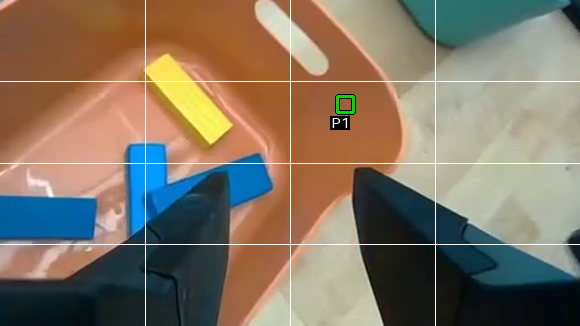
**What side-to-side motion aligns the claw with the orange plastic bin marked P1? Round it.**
right 5 centimeters

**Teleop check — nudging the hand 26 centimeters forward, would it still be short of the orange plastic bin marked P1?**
no

